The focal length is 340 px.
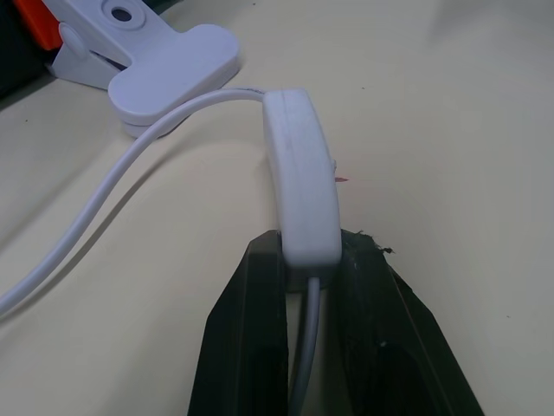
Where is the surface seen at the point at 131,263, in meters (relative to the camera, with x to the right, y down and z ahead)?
(-0.046, 0.017, 0.108)

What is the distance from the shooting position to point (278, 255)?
0.079 metres

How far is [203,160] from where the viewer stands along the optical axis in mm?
132

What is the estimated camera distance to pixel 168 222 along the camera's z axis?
116 millimetres

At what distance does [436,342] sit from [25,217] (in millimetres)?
137

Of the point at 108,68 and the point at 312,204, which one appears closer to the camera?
the point at 312,204

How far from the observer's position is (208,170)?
0.420 feet

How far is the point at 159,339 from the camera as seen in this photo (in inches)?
3.68

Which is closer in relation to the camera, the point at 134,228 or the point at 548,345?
the point at 548,345

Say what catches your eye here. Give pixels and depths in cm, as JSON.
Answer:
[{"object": "slim white switch", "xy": [303, 183], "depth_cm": 8.4}]

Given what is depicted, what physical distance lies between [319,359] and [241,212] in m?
0.053

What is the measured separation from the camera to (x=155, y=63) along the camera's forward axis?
14.6cm

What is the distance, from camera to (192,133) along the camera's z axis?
0.142 meters

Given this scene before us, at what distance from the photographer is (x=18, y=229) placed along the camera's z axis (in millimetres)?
120

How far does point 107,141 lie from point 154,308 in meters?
0.082

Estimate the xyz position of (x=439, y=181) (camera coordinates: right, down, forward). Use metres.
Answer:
(0.056, -0.010, 0.118)

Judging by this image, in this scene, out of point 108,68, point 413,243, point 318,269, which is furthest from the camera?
point 108,68
